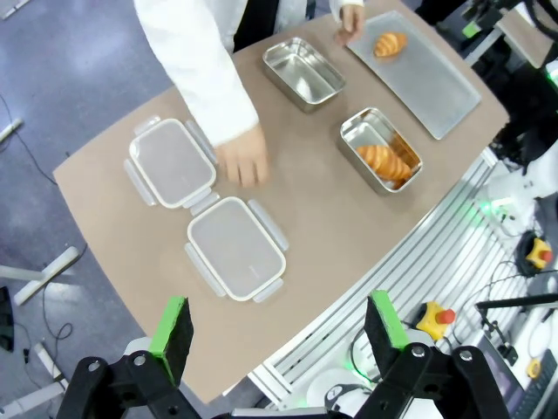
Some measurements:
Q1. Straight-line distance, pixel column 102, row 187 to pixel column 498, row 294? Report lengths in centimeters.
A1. 113.9cm

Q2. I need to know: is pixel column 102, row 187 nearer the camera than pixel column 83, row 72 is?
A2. Yes.

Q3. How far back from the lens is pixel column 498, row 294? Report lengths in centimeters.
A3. I'd estimate 81.7cm.

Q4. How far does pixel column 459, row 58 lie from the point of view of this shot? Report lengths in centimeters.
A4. Close to 85.6cm.

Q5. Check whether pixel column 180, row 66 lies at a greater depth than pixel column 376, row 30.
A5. No.

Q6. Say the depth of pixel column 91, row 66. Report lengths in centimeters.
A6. It's about 157.3cm away.

